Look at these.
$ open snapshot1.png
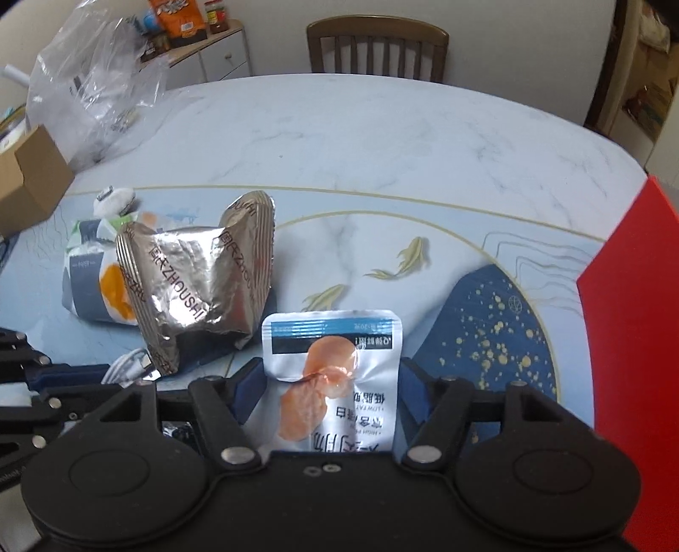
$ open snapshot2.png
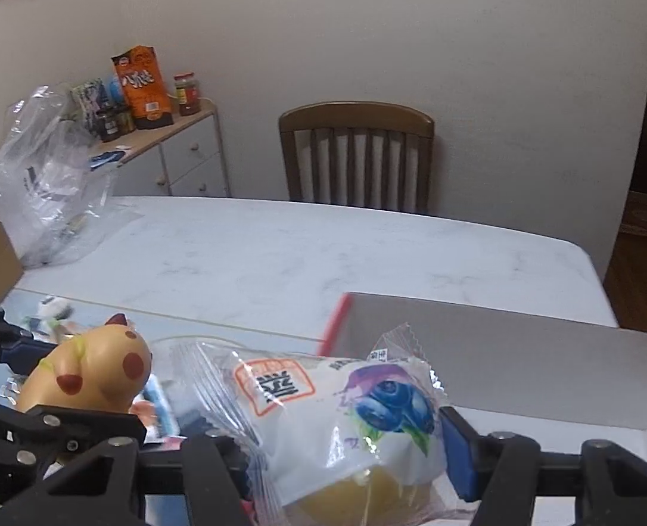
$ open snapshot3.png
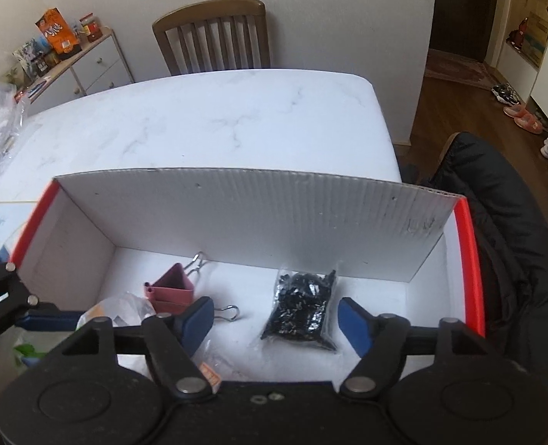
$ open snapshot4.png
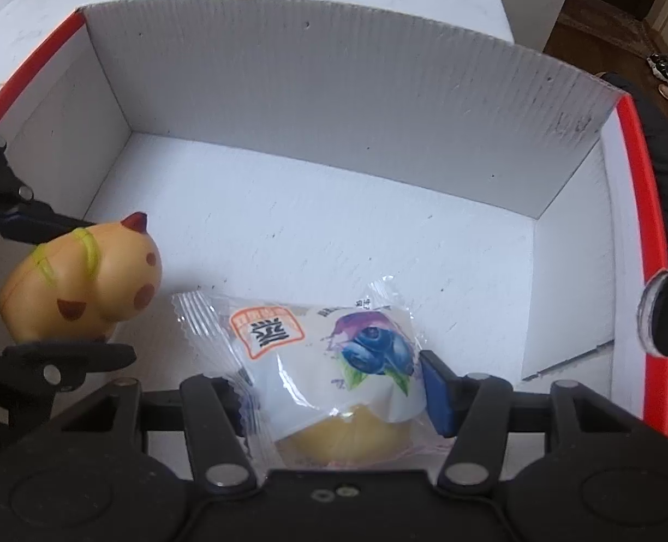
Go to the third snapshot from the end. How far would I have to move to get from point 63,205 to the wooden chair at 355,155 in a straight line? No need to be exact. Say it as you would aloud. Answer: eighty-four centimetres
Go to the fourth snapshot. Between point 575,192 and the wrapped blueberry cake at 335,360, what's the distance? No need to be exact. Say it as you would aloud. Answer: fifteen centimetres
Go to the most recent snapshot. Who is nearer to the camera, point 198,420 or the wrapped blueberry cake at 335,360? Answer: point 198,420
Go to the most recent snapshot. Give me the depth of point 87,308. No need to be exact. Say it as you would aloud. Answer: thirteen centimetres
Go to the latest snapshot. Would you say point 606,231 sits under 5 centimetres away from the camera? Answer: no
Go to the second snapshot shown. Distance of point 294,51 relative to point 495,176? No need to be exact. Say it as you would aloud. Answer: sixty-nine centimetres
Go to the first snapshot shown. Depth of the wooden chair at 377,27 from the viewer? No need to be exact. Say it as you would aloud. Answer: seventy-three centimetres
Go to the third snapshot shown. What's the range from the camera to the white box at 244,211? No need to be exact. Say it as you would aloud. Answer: seventeen centimetres
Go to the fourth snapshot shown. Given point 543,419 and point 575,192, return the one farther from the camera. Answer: point 575,192
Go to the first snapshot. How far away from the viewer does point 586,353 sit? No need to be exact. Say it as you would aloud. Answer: sixteen centimetres
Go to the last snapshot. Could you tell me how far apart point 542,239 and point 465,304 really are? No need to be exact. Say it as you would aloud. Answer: six centimetres
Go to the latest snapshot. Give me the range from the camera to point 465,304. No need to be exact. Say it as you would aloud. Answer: twenty centimetres
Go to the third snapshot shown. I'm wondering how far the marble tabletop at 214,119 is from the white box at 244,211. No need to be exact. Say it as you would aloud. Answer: twenty-four centimetres
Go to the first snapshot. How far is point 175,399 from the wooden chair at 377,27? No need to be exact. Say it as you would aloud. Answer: one hundred nine centimetres
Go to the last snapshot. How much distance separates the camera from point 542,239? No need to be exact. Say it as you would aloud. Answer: twenty-one centimetres
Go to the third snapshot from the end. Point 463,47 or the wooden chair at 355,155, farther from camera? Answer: the wooden chair at 355,155
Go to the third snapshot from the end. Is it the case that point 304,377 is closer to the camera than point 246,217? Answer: yes
